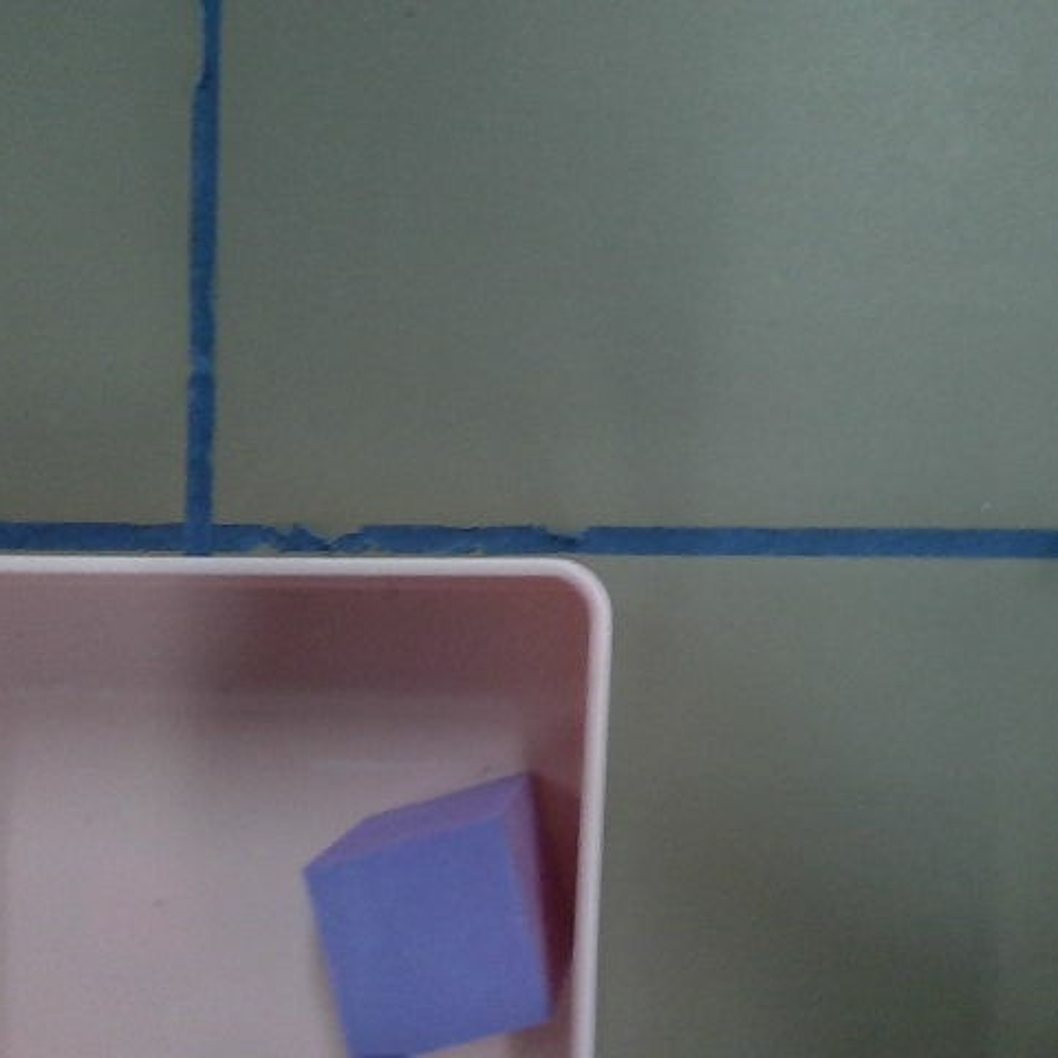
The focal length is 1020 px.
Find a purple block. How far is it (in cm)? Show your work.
Pixel: (430, 898)
Opposite edges: (325, 950), (541, 897)
Size in the image = √((541 − 325)² + (950 − 897)²) = 222 px
True size ≈ 6.2 cm
Distance = focal length × true size / size in the image = 1020 × 6.2 / 222 = 28.5 cm
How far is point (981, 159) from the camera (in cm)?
35.6
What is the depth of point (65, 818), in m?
0.357
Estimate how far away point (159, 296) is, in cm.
36.7
